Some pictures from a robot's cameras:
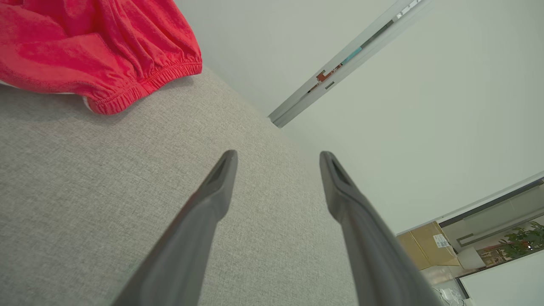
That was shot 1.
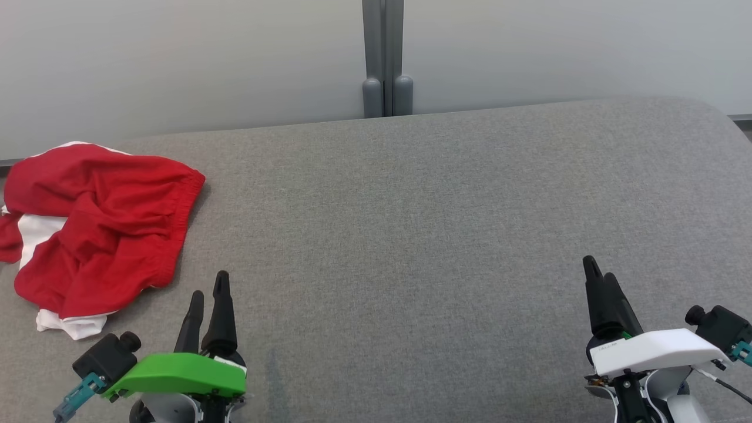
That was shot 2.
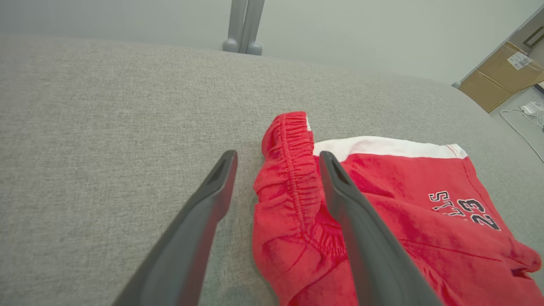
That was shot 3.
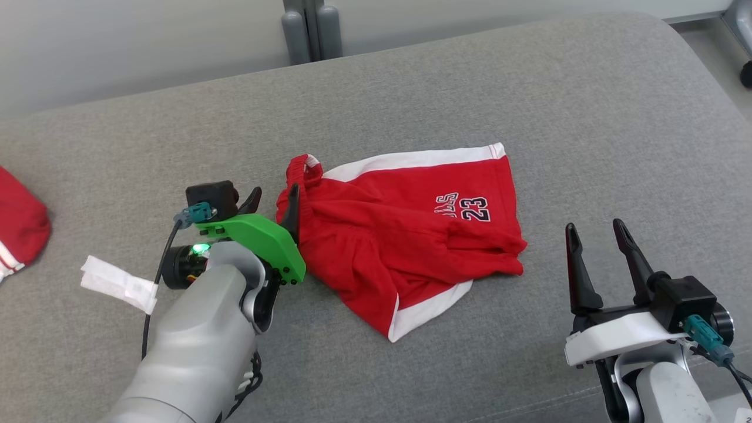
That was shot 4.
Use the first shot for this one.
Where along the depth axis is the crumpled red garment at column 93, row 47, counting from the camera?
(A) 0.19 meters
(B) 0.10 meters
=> A
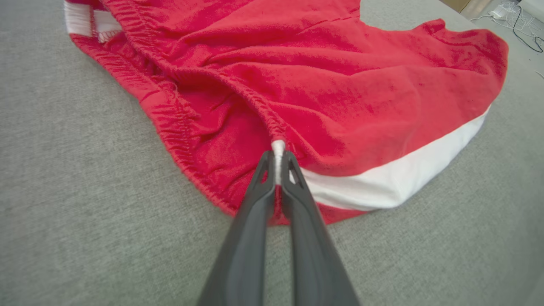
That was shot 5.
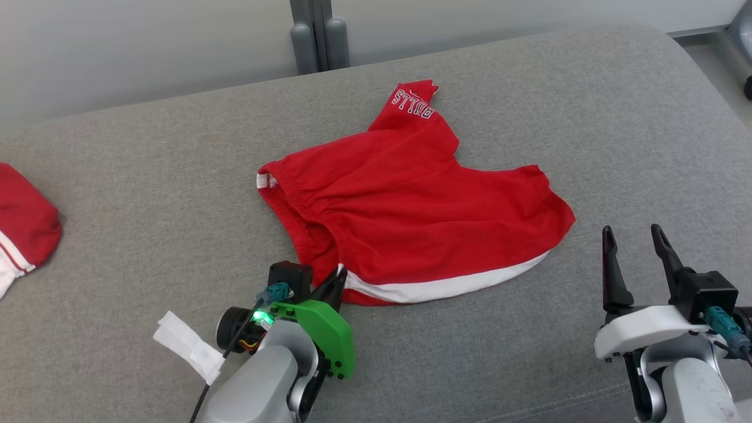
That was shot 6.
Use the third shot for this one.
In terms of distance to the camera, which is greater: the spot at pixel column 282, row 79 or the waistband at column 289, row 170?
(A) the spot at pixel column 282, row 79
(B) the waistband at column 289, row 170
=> A
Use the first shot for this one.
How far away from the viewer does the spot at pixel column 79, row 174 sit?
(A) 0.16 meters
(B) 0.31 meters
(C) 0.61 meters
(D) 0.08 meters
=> A
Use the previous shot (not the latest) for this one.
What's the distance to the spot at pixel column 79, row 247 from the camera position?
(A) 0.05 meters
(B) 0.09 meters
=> B
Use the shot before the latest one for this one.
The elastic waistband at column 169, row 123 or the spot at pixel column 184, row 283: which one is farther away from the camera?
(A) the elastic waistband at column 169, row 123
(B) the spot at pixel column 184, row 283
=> A
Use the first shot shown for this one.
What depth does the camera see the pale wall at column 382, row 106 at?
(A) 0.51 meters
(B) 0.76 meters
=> B
